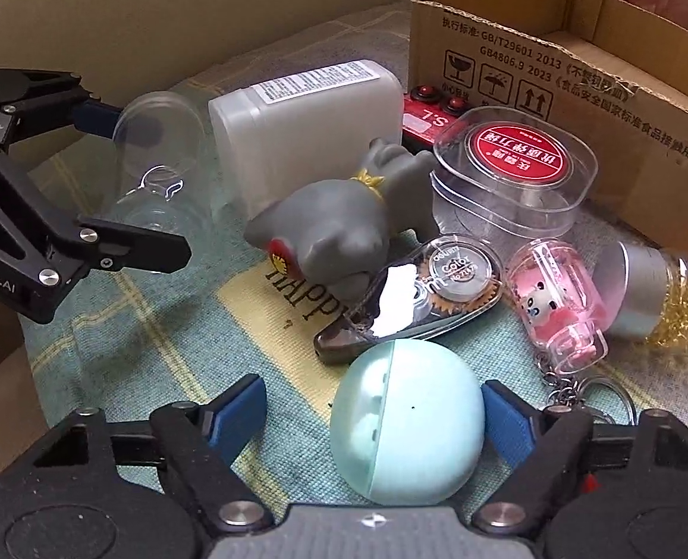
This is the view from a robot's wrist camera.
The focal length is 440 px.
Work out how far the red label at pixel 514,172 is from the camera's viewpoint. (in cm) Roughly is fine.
The camera is 18 centimeters from the red label at pixel 514,172.
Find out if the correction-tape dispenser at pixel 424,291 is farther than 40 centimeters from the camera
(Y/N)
N
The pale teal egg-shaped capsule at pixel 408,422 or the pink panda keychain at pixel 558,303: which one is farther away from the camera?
Farther: the pink panda keychain
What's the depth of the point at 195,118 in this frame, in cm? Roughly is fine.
Depth: 22 centimeters.
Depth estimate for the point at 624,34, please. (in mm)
310 millimeters.
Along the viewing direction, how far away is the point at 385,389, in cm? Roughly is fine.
Its depth is about 12 centimeters.
